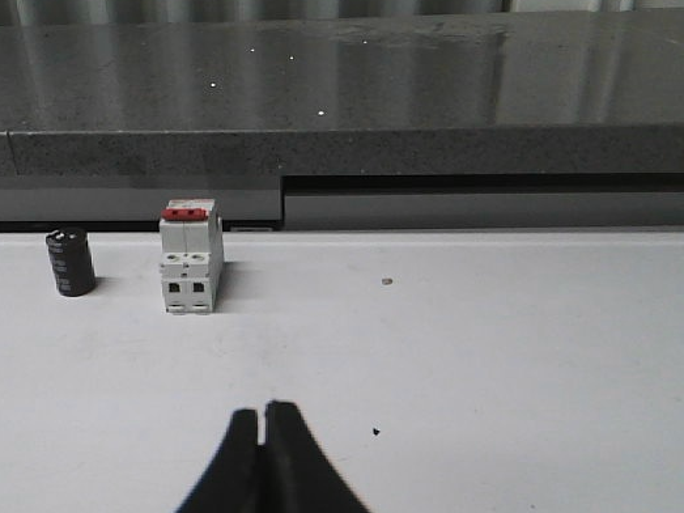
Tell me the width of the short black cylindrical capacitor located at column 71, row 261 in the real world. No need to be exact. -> 0.03 metres
